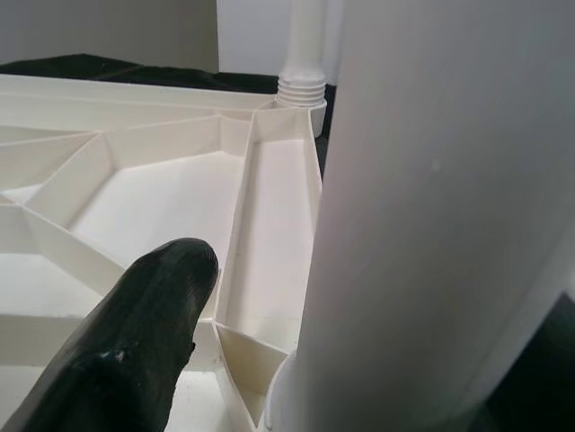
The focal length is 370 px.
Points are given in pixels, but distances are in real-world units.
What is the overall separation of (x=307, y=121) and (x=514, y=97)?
1.108 ft

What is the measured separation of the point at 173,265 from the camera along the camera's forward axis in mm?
76

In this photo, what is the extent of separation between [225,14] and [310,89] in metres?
0.242

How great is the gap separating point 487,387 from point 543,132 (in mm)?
44

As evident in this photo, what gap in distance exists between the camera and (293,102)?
38.6cm

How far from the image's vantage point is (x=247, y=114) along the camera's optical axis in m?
0.361

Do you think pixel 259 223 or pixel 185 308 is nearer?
pixel 185 308

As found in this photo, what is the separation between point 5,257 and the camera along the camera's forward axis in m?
0.189

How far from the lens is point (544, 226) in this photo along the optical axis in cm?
4.6

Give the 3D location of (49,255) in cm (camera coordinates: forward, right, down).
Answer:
(19.4, -12.7, 2.3)

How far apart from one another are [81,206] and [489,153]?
0.266 m

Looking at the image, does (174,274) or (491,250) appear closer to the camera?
(491,250)

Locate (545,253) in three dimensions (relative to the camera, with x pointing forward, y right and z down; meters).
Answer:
(0.048, 0.034, 0.005)

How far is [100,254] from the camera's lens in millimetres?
169

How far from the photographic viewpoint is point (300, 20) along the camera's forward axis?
0.363m

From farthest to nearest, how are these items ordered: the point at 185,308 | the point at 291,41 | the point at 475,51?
the point at 291,41, the point at 185,308, the point at 475,51

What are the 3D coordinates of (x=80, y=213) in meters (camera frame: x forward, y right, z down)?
(0.244, -0.140, 0.001)

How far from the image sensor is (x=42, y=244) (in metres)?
0.195

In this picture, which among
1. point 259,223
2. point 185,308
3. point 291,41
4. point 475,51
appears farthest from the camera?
point 291,41

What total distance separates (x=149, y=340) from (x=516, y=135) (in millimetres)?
62

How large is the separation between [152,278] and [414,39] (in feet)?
0.197

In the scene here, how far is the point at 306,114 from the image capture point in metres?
0.373

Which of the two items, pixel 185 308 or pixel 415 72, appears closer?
pixel 415 72
